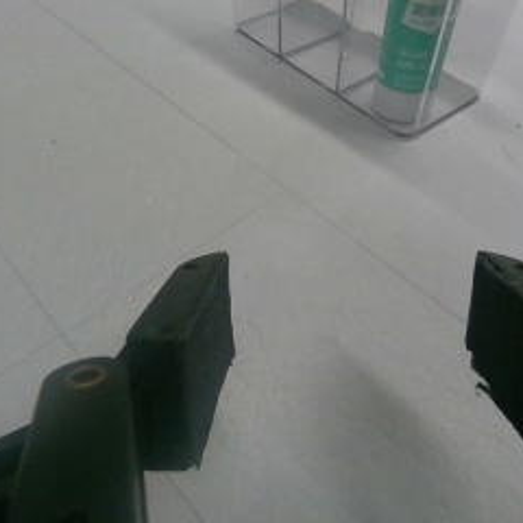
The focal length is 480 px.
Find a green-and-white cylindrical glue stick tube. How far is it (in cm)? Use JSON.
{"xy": [419, 57], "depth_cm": 18.9}
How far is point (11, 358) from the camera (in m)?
0.138
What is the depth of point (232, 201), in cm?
18.0
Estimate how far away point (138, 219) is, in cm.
17.3
